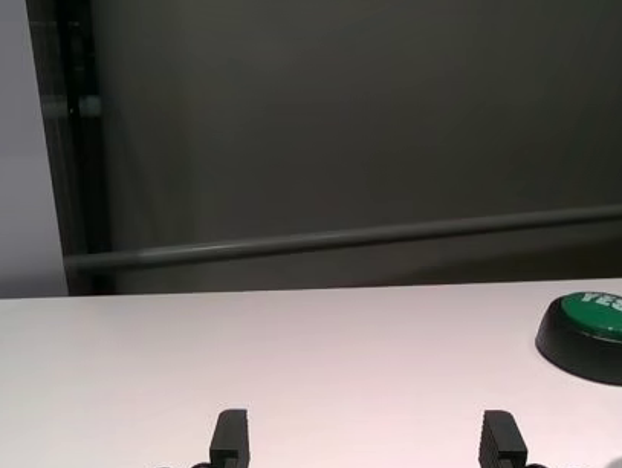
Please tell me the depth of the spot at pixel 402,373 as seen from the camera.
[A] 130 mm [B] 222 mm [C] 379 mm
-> [C] 379 mm
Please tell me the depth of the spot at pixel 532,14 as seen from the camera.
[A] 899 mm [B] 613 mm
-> [A] 899 mm
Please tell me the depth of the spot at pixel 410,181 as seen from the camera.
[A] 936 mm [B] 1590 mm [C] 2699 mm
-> [A] 936 mm
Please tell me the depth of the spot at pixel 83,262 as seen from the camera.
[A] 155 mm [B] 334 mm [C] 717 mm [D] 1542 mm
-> [C] 717 mm
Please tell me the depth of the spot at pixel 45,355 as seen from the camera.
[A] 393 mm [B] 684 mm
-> [A] 393 mm
